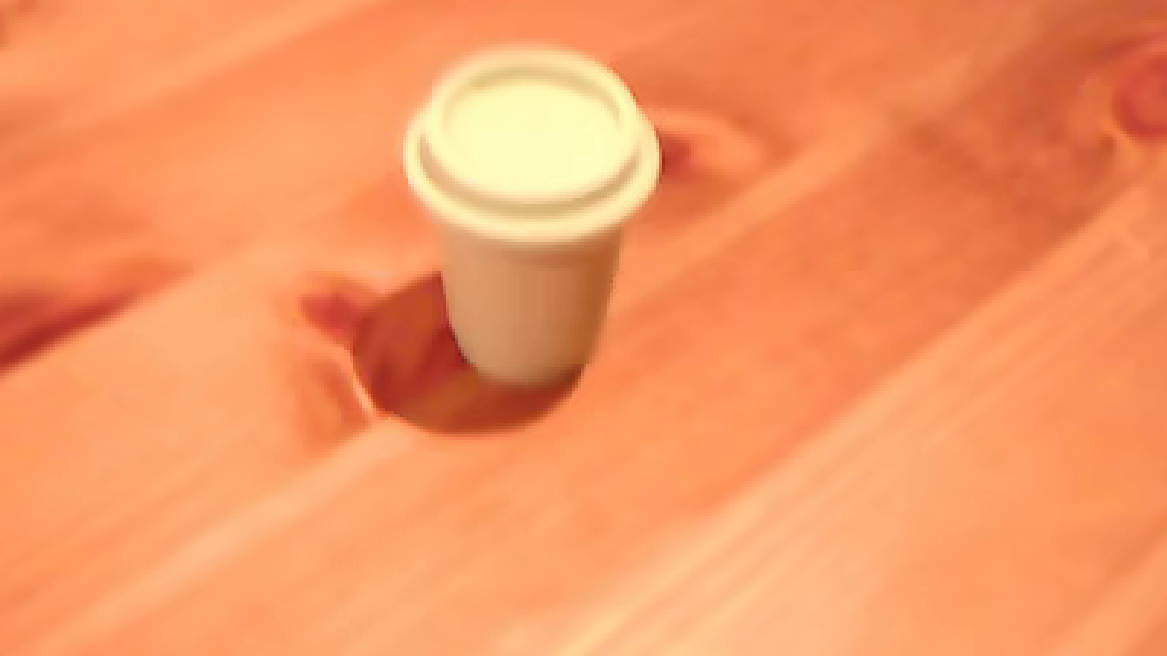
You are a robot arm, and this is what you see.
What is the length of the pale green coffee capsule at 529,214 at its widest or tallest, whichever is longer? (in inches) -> 1.9
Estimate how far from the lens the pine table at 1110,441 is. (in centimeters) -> 20.6
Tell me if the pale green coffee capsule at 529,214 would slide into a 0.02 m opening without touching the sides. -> No.
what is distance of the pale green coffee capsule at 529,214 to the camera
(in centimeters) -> 17.9
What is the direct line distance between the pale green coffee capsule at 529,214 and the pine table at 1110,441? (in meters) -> 0.099
